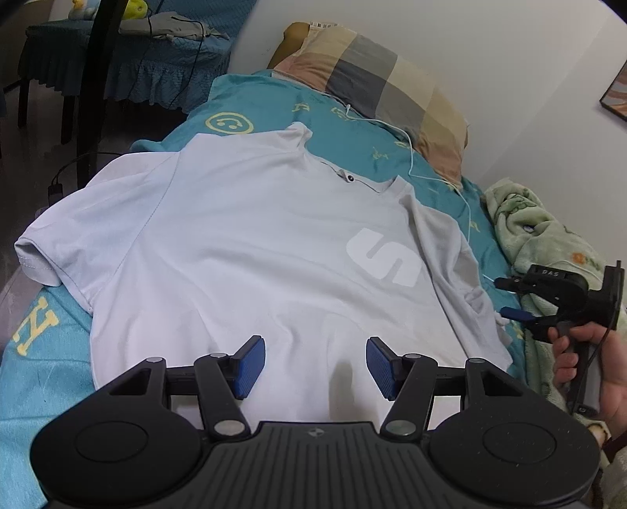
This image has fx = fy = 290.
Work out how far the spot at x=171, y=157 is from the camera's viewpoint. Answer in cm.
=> 24cm.
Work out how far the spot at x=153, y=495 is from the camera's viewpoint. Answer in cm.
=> 4cm.
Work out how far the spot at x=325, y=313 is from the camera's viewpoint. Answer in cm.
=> 23cm.
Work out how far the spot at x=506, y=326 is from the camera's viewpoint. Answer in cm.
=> 47cm.
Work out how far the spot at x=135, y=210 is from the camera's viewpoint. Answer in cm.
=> 20cm.
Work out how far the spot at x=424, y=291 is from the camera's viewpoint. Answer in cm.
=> 32cm.
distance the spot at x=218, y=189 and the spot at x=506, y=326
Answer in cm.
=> 53cm.
